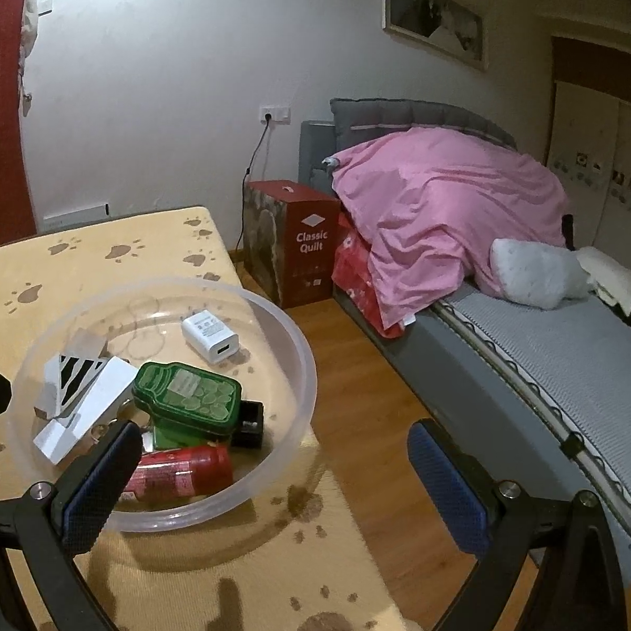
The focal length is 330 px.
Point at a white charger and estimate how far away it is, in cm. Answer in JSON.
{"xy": [212, 338], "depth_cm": 25.3}
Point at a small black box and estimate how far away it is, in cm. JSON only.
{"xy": [252, 425], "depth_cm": 19.0}
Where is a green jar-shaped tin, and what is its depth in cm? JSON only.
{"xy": [191, 396], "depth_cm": 18.5}
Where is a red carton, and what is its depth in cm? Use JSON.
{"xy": [307, 241], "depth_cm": 141.0}
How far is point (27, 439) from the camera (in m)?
0.16
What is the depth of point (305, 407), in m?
0.19
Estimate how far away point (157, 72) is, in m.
1.18
